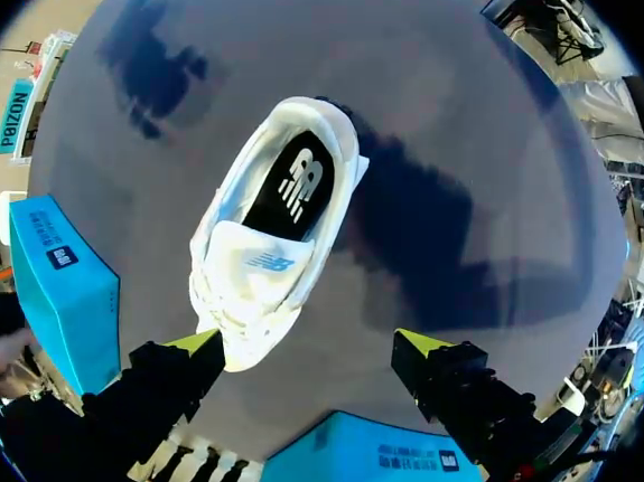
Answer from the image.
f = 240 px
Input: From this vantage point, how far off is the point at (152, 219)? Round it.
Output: 25 cm
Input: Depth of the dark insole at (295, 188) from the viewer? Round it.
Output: 20 cm
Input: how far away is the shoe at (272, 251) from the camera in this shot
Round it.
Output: 14 cm
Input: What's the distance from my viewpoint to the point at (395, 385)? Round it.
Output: 28 cm
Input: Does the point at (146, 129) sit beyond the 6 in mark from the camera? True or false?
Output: true
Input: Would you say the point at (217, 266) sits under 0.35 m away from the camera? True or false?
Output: true
